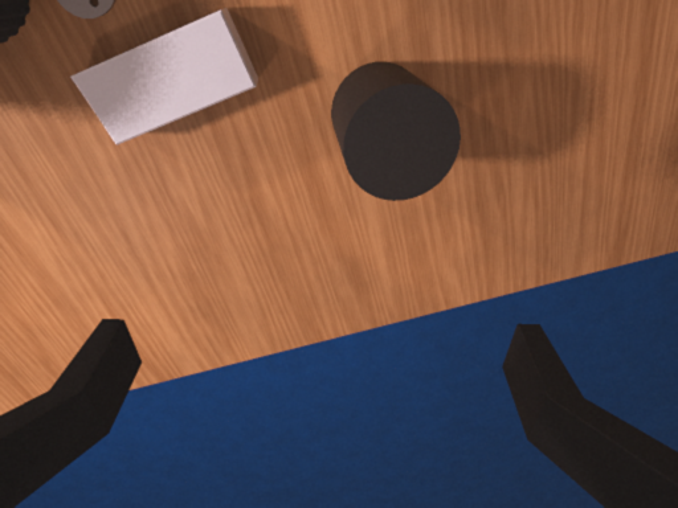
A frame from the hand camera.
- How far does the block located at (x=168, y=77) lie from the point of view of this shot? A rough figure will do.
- approx. 20 cm
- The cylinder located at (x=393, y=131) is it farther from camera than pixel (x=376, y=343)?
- nope
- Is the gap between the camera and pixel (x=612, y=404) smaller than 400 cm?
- yep
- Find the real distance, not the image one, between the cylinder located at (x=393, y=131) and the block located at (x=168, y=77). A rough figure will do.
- approx. 11 cm
